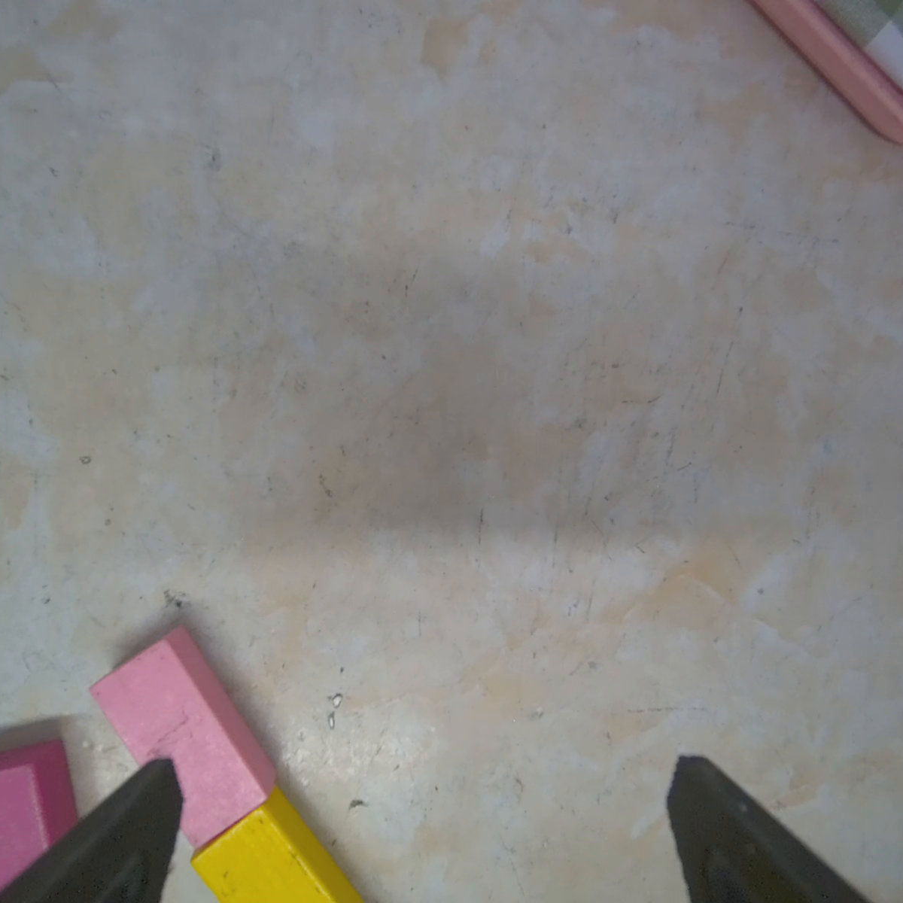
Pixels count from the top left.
**Question:** How big is the sideways gap from the hand to the pink block @ x=187, y=736, and which way?
**Answer:** 0.077m left

**Question:** Distance from the jaw tips to the pink block @ x=187, y=736 along the approach axis?
**Answer:** 0.044m

